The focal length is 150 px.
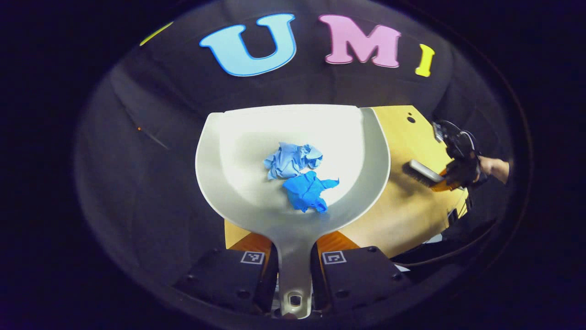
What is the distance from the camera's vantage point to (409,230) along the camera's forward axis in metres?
0.30

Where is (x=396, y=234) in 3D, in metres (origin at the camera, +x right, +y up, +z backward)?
(0.307, -0.223, -0.308)

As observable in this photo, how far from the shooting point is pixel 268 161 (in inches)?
6.32

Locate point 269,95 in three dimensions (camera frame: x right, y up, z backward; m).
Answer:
(-0.075, 0.265, -0.418)

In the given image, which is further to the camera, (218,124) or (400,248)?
(400,248)

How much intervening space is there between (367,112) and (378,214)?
1.135 feet

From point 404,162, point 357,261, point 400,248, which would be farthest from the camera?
point 404,162

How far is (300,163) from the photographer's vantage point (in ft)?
0.51

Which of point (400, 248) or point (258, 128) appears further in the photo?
point (400, 248)

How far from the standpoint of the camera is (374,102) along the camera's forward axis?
0.47 m

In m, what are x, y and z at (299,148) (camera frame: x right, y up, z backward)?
(0.007, 0.024, -0.159)

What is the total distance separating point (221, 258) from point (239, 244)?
31 millimetres

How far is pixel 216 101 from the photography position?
39.2 centimetres

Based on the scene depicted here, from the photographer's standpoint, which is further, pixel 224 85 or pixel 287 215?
pixel 224 85

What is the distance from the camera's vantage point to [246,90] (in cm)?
38.0

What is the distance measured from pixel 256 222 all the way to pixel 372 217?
36.9 cm

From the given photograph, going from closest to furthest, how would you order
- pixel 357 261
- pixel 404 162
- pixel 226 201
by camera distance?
pixel 357 261 < pixel 226 201 < pixel 404 162

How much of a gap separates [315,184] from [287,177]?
0.03 meters

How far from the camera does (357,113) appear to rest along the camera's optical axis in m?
0.16

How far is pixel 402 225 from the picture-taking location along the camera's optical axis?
0.32 meters

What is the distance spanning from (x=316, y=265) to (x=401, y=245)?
41.9 centimetres

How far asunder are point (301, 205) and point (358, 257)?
0.281 ft

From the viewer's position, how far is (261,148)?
0.17m
